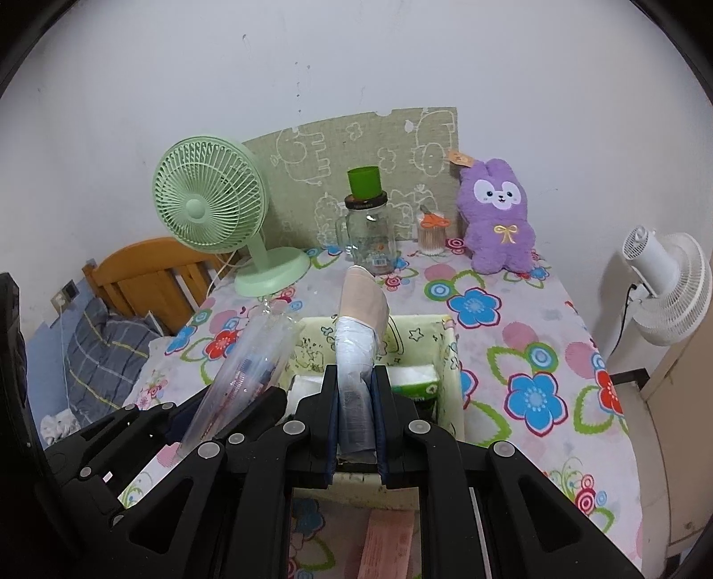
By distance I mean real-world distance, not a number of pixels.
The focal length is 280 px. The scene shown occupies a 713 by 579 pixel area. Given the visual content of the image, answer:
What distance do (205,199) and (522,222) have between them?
517 millimetres

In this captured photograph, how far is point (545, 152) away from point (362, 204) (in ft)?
1.341

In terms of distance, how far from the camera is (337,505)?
0.204 metres

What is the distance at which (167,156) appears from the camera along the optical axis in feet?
1.006

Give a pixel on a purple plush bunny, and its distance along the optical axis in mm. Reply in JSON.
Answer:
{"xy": [499, 218], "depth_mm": 398}

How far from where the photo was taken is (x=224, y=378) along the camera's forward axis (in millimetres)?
133

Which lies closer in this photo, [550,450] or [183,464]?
[183,464]

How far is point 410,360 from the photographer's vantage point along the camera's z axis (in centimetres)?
26.9

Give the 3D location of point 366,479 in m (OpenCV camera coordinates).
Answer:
(0.007, 0.104, 0.141)

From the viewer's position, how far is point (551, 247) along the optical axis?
519mm

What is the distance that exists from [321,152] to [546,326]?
512 millimetres

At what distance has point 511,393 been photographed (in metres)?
0.260

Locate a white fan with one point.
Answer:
(664, 285)

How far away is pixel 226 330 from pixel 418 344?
13.51 inches

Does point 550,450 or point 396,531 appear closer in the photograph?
point 396,531

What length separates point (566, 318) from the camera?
0.319 meters

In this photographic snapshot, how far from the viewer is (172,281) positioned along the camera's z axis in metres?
0.763

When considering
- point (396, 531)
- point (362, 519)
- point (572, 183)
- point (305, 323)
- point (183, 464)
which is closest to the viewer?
point (183, 464)

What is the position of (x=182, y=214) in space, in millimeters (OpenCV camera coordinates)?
(-276, -146, 361)
